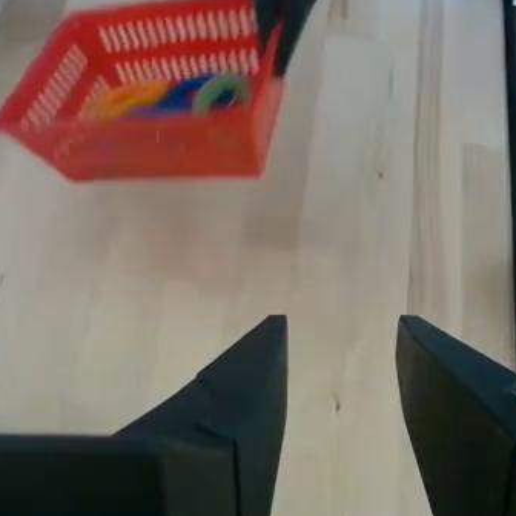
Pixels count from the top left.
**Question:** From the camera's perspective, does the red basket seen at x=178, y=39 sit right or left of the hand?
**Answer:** left

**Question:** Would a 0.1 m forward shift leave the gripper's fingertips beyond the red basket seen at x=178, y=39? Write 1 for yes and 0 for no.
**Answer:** 0

